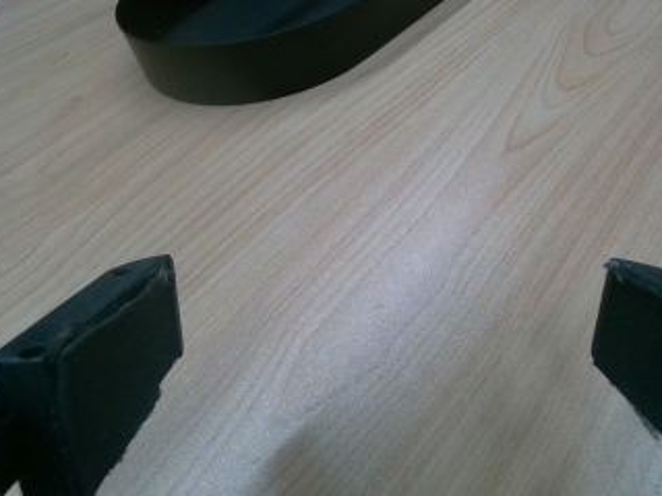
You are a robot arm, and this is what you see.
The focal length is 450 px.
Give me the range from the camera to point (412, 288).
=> The distance between the lens and point (412, 288) is 0.142 metres.
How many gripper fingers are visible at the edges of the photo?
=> There are two gripper fingers visible.
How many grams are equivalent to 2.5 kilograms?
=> A mass of 2.5 kilograms is equivalent to 2,500 grams.
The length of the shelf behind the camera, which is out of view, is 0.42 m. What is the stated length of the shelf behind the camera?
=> 0.42 m
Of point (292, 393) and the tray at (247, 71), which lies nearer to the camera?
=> Of point (292, 393) and the tray at (247, 71), the one in front from the camera's view is point (292, 393).
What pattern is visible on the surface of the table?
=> Wood grain
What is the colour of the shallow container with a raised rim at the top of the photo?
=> Black
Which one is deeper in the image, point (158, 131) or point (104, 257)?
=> Between point (104, 257) and point (158, 131), the greater distance from the camera belongs to point (158, 131).
